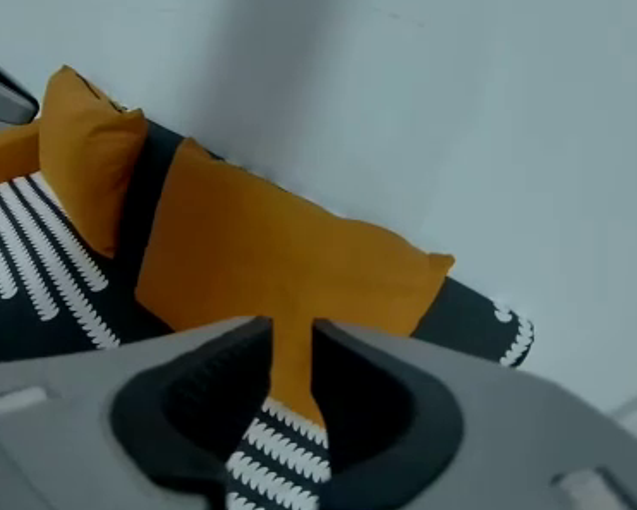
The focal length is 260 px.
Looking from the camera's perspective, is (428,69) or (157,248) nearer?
(428,69)

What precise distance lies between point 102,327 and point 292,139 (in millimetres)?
572

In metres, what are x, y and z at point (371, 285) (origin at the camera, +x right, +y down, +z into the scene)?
(0.079, 0.047, 0.395)

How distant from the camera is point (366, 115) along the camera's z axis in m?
0.386

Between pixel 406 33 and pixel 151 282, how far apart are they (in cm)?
64.9

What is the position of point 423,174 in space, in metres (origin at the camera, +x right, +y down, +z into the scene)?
(0.179, -0.129, 0.413)

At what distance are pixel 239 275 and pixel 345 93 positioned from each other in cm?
35.3

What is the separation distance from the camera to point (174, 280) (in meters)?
0.471

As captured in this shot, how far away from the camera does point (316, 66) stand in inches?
14.13

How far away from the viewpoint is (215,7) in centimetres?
33.4

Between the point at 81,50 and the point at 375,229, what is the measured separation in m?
1.126

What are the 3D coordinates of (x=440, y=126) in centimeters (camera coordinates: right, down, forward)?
(19.5, -19.0, 35.5)

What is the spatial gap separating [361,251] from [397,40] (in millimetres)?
326

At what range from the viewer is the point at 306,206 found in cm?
41.4

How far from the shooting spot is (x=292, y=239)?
15.76 inches

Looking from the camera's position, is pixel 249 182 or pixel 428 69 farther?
pixel 249 182

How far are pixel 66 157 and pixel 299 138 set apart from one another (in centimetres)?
57.8

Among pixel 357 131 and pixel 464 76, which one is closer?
pixel 464 76

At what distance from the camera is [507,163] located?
350mm

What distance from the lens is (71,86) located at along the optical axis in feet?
1.379

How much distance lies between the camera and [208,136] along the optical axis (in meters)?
0.526
